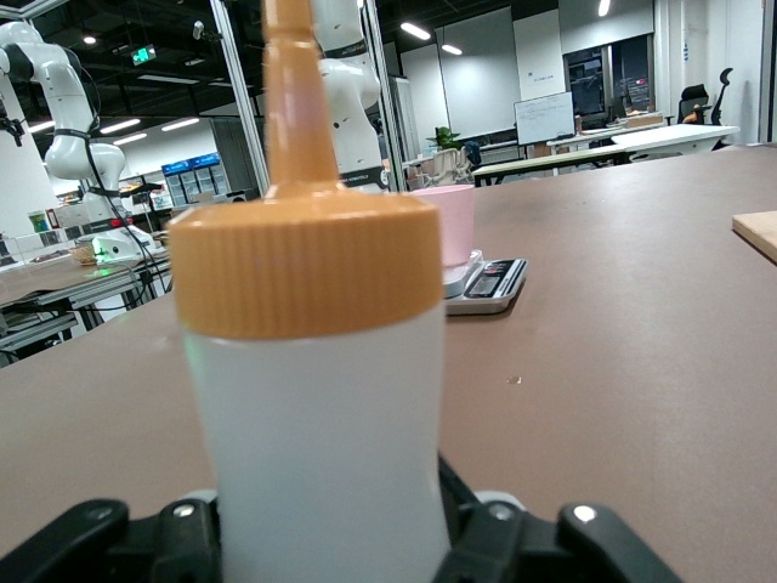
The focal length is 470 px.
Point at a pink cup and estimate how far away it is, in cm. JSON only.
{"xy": [454, 199], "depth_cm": 50.4}
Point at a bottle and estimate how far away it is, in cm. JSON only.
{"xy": [308, 288], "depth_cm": 7.2}
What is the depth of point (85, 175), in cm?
155.6
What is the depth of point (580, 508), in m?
0.100
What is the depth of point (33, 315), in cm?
137.1
